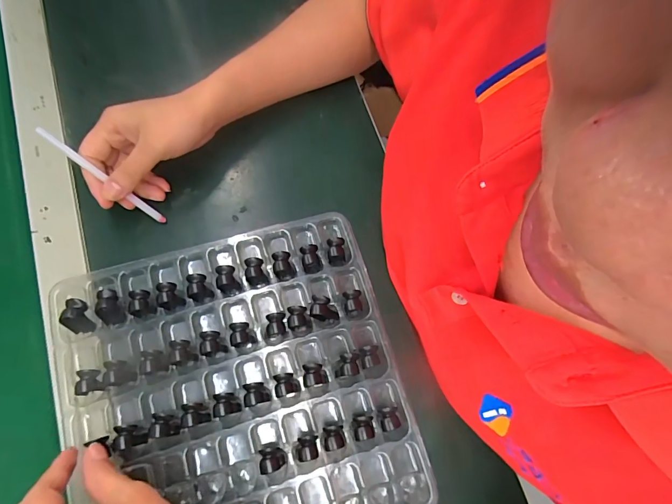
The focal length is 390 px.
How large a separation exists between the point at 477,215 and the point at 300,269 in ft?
0.564

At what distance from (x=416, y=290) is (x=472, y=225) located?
97 millimetres

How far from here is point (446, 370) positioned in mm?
302

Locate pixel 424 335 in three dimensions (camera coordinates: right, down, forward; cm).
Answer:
(7.3, 6.9, 32.0)

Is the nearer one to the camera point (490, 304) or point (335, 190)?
point (490, 304)

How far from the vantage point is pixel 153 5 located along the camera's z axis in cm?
50.0

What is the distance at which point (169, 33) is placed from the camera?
51.8 centimetres

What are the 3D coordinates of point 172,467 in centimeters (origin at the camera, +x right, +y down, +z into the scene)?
(-12.4, 16.4, 29.5)

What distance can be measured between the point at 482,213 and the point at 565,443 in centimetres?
13.6

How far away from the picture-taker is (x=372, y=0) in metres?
0.356

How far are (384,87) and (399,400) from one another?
54.8 centimetres

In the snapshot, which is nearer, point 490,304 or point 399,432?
point 490,304

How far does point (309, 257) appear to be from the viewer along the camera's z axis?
335 mm

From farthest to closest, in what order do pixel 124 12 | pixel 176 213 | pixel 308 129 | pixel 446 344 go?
pixel 124 12
pixel 308 129
pixel 176 213
pixel 446 344

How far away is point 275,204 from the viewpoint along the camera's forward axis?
381 mm

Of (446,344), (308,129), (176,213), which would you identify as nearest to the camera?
(446,344)

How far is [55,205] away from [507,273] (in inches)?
15.34

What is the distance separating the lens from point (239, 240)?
33.5 cm

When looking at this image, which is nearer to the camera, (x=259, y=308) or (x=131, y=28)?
(x=259, y=308)

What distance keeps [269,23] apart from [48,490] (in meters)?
0.497

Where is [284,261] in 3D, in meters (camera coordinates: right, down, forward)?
(-0.044, 0.008, 0.332)

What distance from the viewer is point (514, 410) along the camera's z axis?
0.804 ft

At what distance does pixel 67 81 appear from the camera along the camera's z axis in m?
0.404
